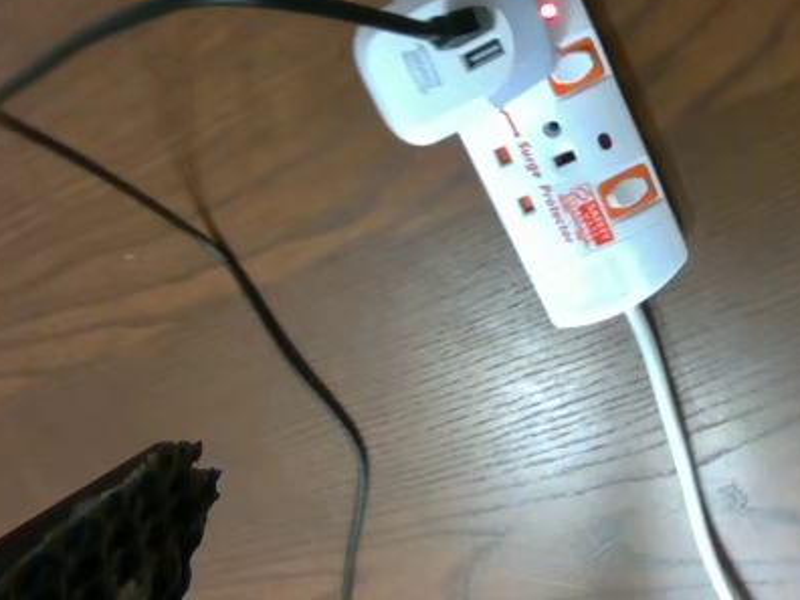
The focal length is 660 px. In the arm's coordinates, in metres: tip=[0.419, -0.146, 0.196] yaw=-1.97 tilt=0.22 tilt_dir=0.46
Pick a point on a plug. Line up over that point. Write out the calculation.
Plug: pixel (435, 81)
Where the gripper would land: (577, 197)
Error right in the image ≈ -0.049 m
Error up in the image ≈ 0.048 m
Image right, in the arm's axes = (cos(yaw), sin(yaw)) = (cos(-1.97), sin(-1.97)) = (-0.389, -0.921)
Image up, in the arm's axes = (-sin(yaw), cos(yaw)) = (0.921, -0.389)
Move = error right · image right + error up · image up = -0.049 · (-0.389, -0.921) + 0.048 · (0.921, -0.389) = (0.063, 0.026) m
Goal = tip + move = (0.419, -0.146) + (0.063, 0.026) = (0.482, -0.120) m
Length of the move = √(0.063² + 0.026²) = 0.068 m
Lined up before the move (within 0.02 m)? 0.068 ≥ 0.02, so no
